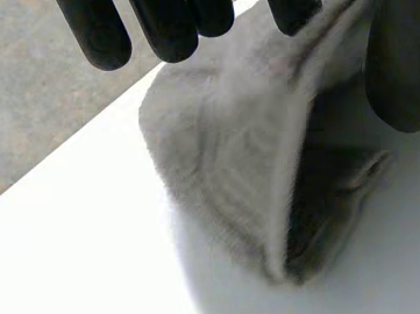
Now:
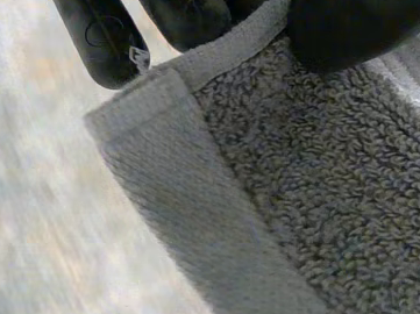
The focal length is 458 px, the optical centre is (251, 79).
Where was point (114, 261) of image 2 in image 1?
out of view
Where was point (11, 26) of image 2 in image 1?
out of view
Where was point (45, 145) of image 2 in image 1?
out of view
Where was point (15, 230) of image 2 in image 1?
out of view
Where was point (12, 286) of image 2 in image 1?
out of view
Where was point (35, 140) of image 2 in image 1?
out of view
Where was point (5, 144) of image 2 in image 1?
out of view
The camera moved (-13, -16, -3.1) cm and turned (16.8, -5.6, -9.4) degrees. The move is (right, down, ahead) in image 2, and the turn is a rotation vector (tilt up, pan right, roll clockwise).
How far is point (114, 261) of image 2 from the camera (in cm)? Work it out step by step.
Match in image 1: out of view, so can't triangulate
Depth ≈ 53.8 cm
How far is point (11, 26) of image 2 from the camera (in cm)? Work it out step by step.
Match in image 1: out of view, so can't triangulate
Depth ≈ 53.6 cm
